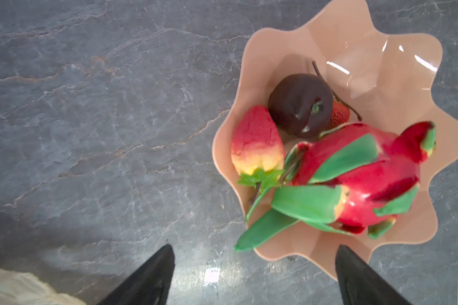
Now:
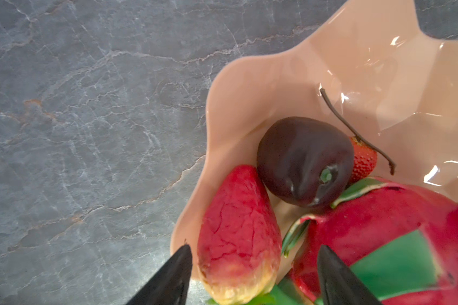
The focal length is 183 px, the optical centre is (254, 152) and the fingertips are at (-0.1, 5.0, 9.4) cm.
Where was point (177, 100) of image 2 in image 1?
[208, 68]
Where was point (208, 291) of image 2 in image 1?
[241, 167]
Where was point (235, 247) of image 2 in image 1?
[259, 136]
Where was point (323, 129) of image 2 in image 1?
[314, 79]
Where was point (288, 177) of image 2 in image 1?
[291, 107]
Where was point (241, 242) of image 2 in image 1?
[262, 136]
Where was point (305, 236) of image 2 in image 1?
[299, 158]
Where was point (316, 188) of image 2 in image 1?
[309, 116]
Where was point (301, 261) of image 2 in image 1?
[297, 172]
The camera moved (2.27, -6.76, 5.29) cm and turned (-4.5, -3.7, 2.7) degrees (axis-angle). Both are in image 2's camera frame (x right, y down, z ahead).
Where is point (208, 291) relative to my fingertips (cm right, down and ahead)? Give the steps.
Same point in image 1: (241, 167)
Lens distortion: small
Corrected for the turn = (241, 167) rotated by (4.5, 3.7, -2.7) degrees = (253, 153)
Shift in y = 153 - 291 = -138 px
Pixels from centre = 153 - 152 = 1 px
Depth = (focal length * move down - pixels from centre * move ahead) / shift = (183 * (-6.76) - 1 * 5.29) / (-138) = (-1237.08 - 5.29) / (-138) = -1242.37 / (-138) = 9.0 cm
Right of the camera: about -2.2 cm
Down from the camera: about 6.5 cm
From the fingertips = (right, down, depth) - fingertips = (-2.2, 6.5, 9.0) - (-0.1, 5.0, 9.4) = (-2.1, 1.5, -0.4) cm
Between the fingers? maybe
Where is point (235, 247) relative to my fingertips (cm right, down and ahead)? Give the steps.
Same point in image 1: (259, 136)
Lens distortion: small
Corrected for the turn = (259, 136) rotated by (4.5, 3.7, -2.7) degrees = (270, 121)
Shift in y = 121 - 247 = -126 px
Pixels from centre = 121 - 152 = -31 px
Depth = (focal length * move down - pixels from centre * move ahead) / shift = (183 * (-6.76) - (-31) * 5.29) / (-126) = (-1237.08 - (-163.99)) / (-126) = -1073.09 / (-126) = 8.5 cm
Right of the camera: about -0.9 cm
Down from the camera: about 4.2 cm
From the fingertips = (right, down, depth) - fingertips = (-0.9, 4.2, 8.5) - (-0.1, 5.0, 9.4) = (-0.8, -0.8, -0.9) cm
Between the fingers? maybe
